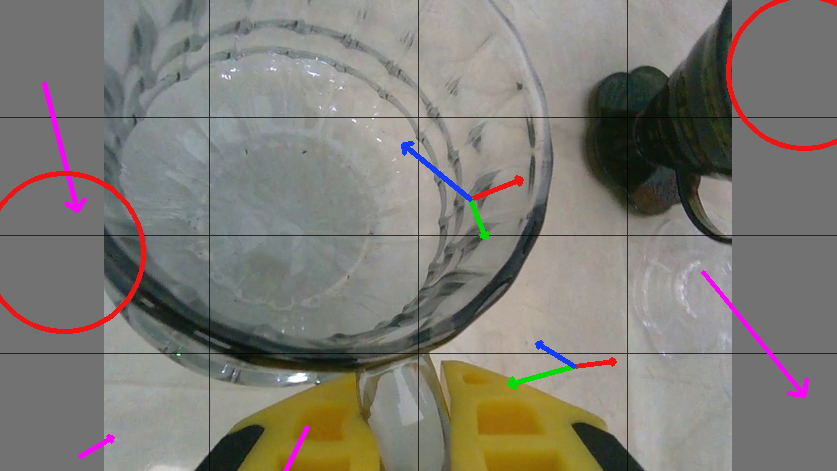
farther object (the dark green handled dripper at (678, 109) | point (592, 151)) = Point (592, 151)
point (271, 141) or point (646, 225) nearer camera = Point (271, 141)
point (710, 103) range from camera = 0.167 meters
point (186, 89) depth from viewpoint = 0.157 meters
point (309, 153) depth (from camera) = 0.179 meters
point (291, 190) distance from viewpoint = 0.175 meters
